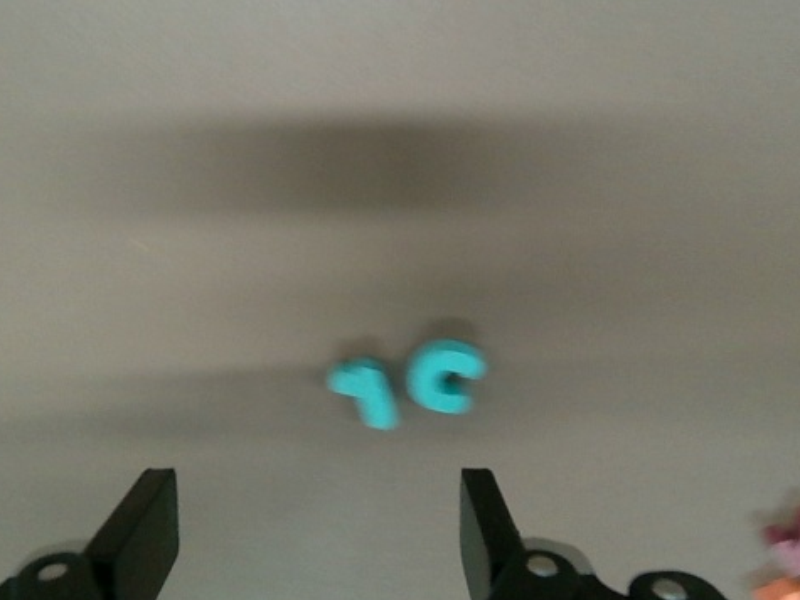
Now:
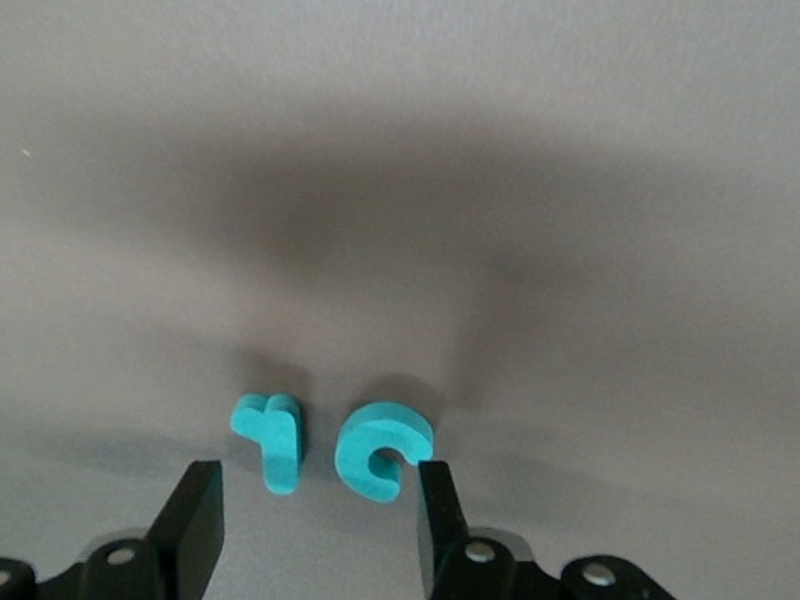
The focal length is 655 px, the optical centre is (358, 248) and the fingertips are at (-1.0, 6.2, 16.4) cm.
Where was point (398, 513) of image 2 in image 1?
[474, 420]
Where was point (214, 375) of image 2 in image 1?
[304, 338]
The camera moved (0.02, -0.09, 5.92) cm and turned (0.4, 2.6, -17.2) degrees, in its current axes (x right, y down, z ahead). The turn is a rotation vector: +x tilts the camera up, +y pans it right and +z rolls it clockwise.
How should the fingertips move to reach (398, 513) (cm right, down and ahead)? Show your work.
Match in image 1: (474, 420)
Lens distortion: small
Corrected for the turn = (474, 420) rotated by (-0.4, -2.6, 17.2) degrees = (388, 446)
Shift in y = 446 - 513 = -67 px
Pixels from centre = 446 - 248 = 198 px
Depth = (focal length × move down - pixels from centre × move ahead) / shift = (655 × (-0.09) - 198 × 5.92) / (-67) = (-58.95 - 1172.16) / (-67) = -1231.11 / (-67) = 18.4 cm
Right of the camera = (x - centre x) × depth / focal length = (398 - 358) × 18.4 / 655 = 1.1 cm
Down from the camera = (y - centre y) × depth / focal length = (513 - 248) × 18.4 / 655 = 7.4 cm
Offset = (right, down, depth) - fingertips = (1.1, 7.4, 18.4) - (-1.0, 6.2, 16.4) = (2.1, 1.2, 2.0) cm
Between the fingers? no
